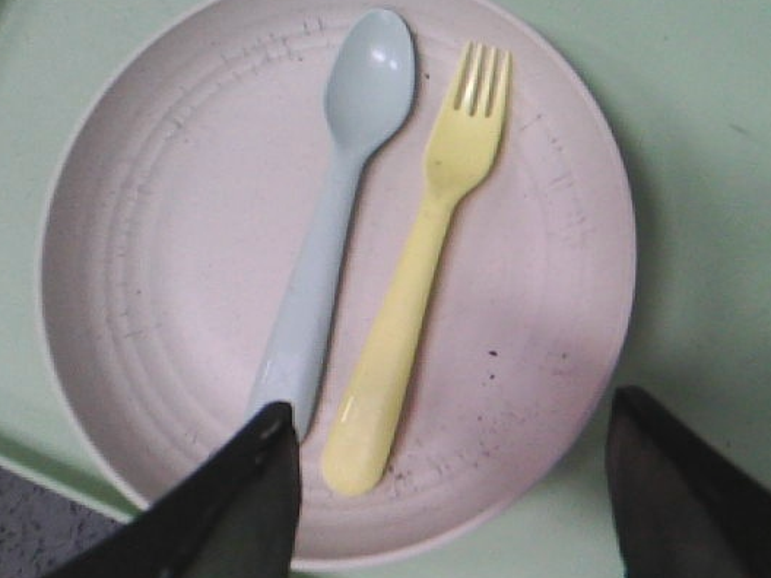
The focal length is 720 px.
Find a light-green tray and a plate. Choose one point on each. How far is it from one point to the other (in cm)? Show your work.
Light-green tray: at (754, 79), depth ≈ 26.5 cm
Plate: at (193, 168), depth ≈ 26.6 cm
Difference across the image ≈ 20.8 cm
Depth difference = 26.6 - 26.5 = 0.1 cm
Total distance = √(difference across the image² + depth difference²) = √(20.8² + 0.1²) = 20.8 cm
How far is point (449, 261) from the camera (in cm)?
25.5
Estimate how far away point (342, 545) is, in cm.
22.1
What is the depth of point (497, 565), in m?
0.238
